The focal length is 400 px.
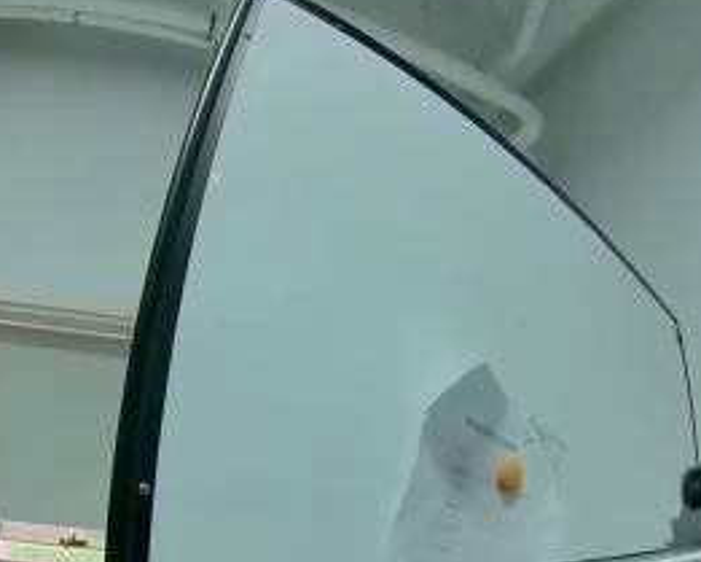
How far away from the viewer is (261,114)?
11.68 inches

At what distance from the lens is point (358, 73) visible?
39.1cm

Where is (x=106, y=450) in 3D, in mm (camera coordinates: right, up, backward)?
(-746, -473, -1035)

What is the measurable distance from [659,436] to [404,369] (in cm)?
63.0

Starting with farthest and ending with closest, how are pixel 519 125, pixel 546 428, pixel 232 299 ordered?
pixel 519 125 > pixel 546 428 > pixel 232 299

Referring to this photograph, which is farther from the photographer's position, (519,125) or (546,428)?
(519,125)

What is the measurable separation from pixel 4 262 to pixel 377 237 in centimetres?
130.9

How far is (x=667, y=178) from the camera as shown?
51.50 inches

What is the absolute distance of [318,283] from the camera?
264mm

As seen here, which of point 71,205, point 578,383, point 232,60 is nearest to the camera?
point 232,60

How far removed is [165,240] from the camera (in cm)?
21.5

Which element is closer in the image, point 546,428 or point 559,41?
point 546,428

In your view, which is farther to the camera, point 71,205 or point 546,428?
point 71,205

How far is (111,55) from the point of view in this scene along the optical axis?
1.496 m

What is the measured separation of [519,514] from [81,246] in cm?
138.6

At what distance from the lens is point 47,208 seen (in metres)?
1.180

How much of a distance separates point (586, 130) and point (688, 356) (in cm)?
111.1

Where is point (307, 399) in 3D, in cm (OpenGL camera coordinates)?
(-2.5, -6.8, -22.6)

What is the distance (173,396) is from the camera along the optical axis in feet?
0.607

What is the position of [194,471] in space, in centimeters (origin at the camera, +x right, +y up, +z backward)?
(-7.8, -9.0, -17.5)

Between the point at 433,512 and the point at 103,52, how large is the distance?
6.459 feet

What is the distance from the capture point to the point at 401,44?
4.785 feet

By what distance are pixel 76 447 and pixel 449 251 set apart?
121.2 centimetres
